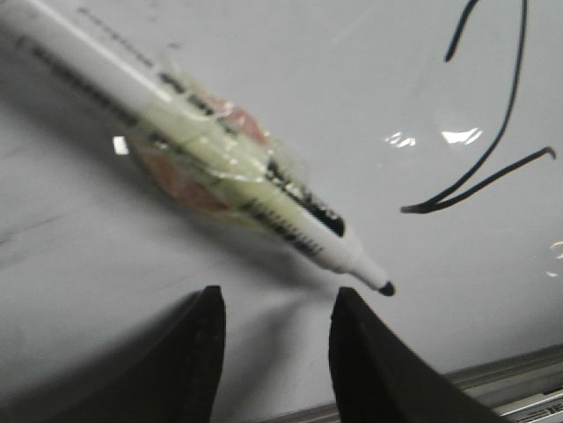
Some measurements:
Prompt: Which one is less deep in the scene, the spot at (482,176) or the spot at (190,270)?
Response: The spot at (190,270)

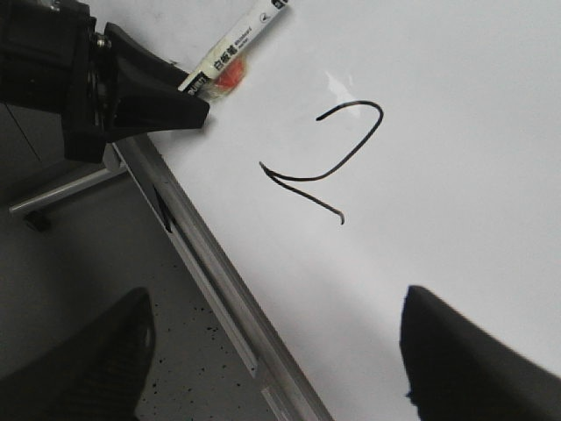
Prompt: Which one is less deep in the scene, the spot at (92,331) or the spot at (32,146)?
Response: The spot at (92,331)

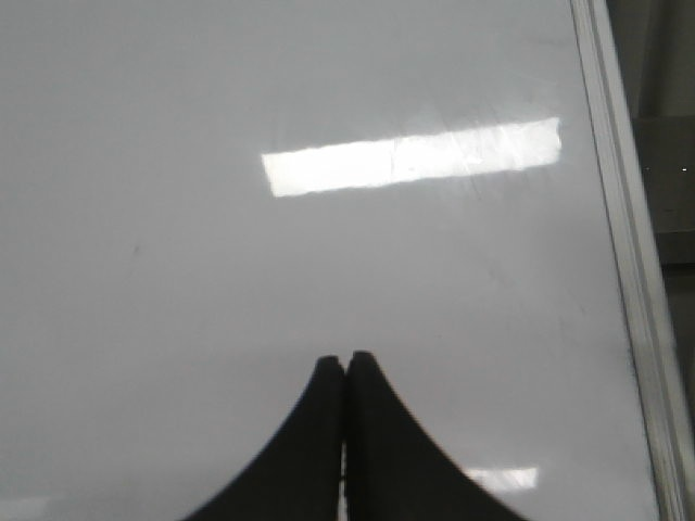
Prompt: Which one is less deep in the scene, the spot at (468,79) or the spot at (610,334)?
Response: The spot at (610,334)

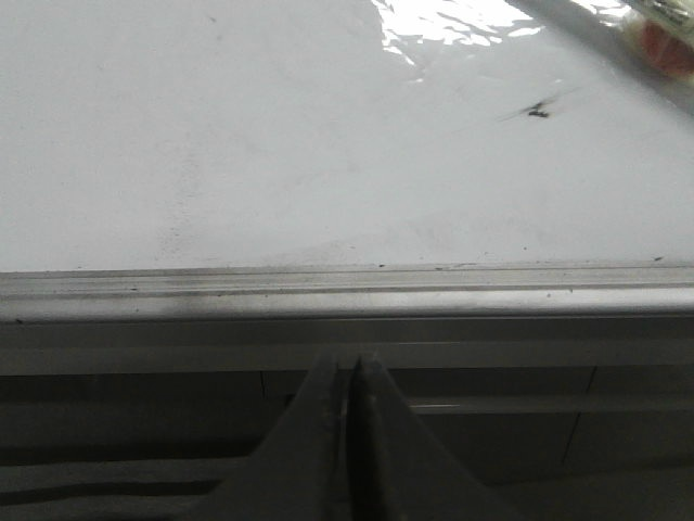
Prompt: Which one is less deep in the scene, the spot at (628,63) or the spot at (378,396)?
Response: The spot at (378,396)

